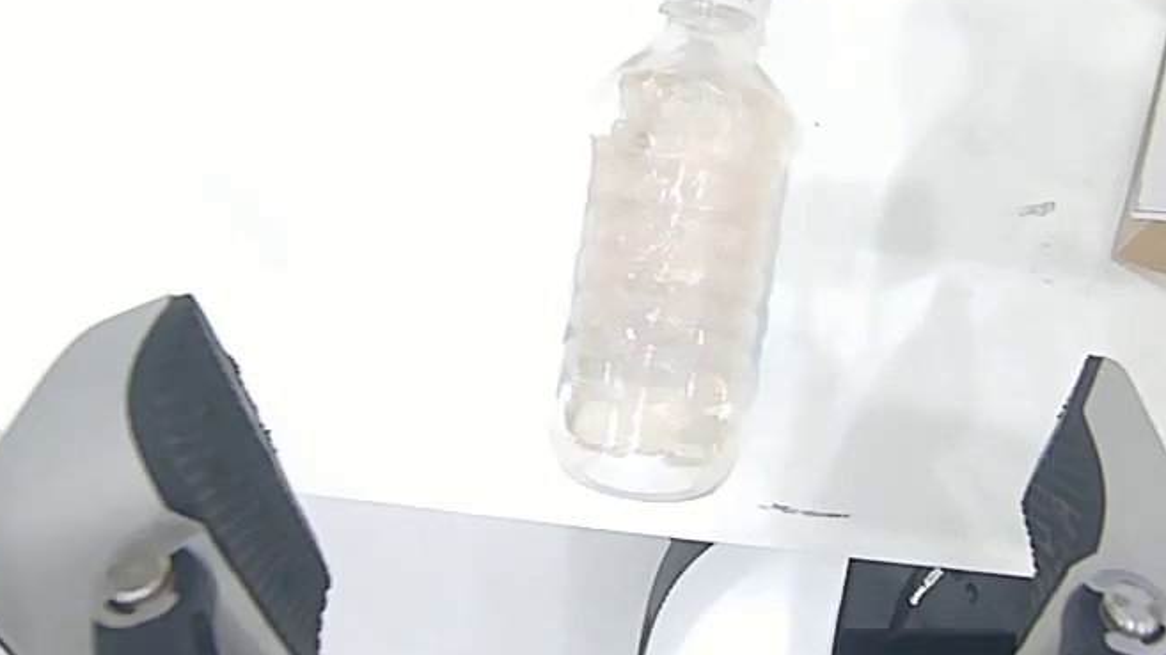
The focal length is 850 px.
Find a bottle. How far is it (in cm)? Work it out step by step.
Position in the image: (696, 137)
Endpoints: (587, 205), (776, 236)
Size in pixels = sqrt((776 - 587)**2 + (236 - 205)**2) = 192 px
Real size ~ 6.4 cm
Distance from the camera = focal length * real size / size in pixels = 850 * 6.4 / 192 = 28.3 cm
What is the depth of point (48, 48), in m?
0.319
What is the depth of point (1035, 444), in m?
0.332
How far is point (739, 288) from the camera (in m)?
0.284
